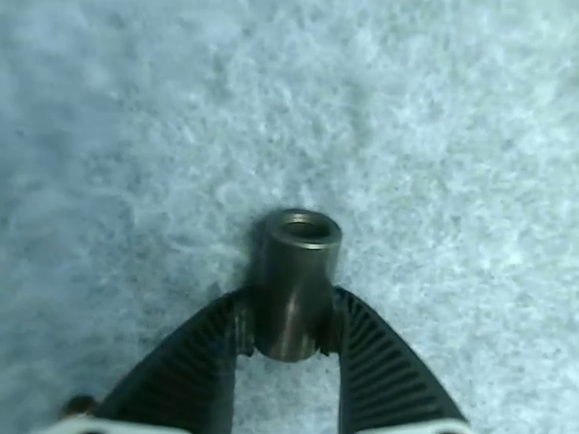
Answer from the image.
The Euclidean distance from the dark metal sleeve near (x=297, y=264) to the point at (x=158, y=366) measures 3.6 centimetres.
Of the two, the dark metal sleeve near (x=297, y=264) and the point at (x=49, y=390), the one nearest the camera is the dark metal sleeve near (x=297, y=264).
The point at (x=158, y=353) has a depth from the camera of 9.4 centimetres.
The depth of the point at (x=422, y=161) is 10.5 centimetres.
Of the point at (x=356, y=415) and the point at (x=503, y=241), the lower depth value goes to the point at (x=356, y=415).
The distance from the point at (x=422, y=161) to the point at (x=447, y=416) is 5.7 centimetres.
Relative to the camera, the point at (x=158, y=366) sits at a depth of 9.0 centimetres.
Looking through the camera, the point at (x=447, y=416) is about 7.9 centimetres away.
